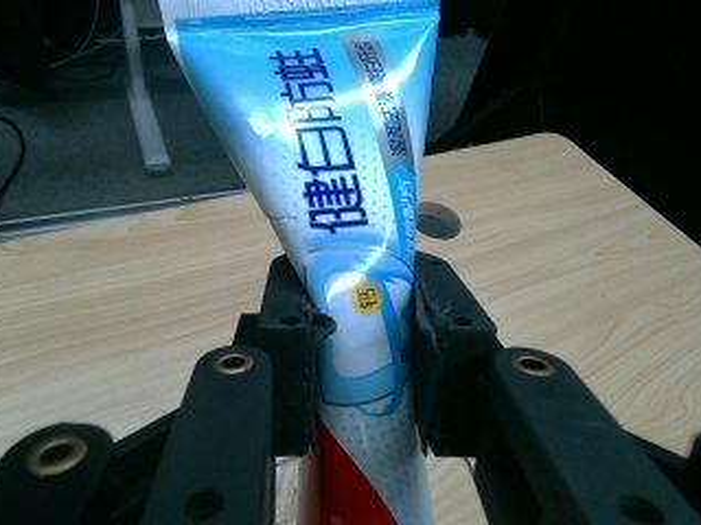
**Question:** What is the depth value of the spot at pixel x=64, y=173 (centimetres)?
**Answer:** approximately 125.0 centimeters

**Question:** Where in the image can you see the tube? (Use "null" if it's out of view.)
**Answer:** x=338, y=187

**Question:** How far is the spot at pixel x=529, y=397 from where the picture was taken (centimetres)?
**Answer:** approximately 6.6 centimeters

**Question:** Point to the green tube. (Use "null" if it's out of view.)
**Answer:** null

